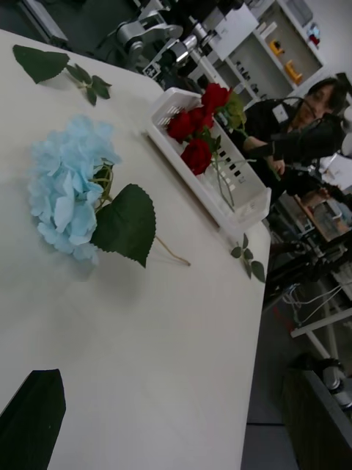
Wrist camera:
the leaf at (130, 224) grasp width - 7 centimeters.
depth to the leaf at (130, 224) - 30 centimeters.
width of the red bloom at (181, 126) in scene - 7 centimeters.
